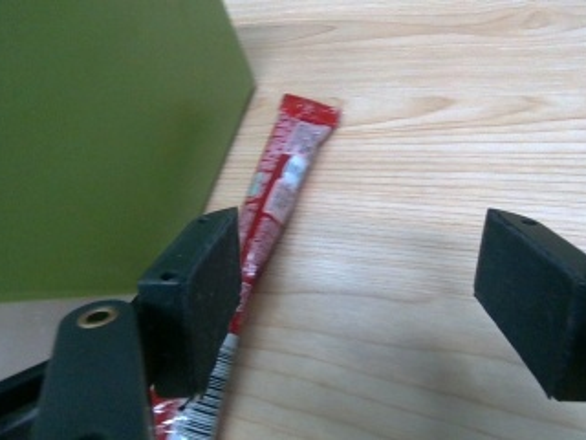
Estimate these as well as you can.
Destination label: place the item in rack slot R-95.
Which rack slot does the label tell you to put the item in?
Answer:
The label says to put it in rack slot R-95.
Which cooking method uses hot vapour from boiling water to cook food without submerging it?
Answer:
Steaming
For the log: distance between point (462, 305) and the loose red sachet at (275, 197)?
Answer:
roughly 7.5cm
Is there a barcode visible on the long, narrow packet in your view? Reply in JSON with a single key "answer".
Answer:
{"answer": "yes"}
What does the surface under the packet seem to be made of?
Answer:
Light wood, or wood-look laminate
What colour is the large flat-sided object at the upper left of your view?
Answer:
Olive green
